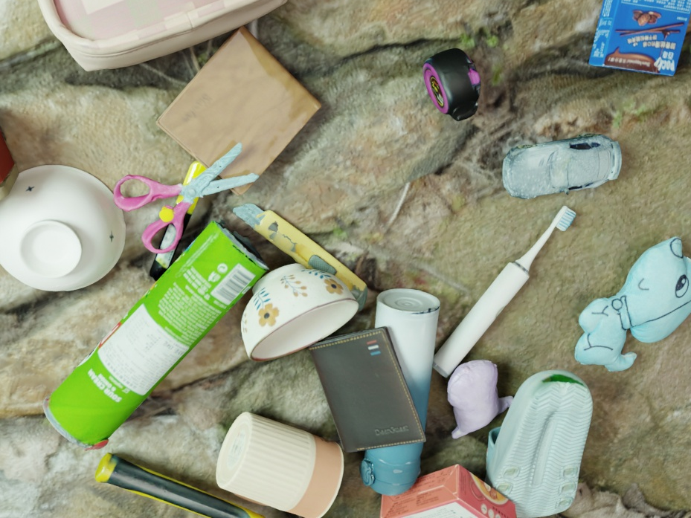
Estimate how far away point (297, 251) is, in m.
0.663
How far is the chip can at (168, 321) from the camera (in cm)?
62.9
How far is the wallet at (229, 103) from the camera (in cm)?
60.3
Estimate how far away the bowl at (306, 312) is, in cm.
64.5
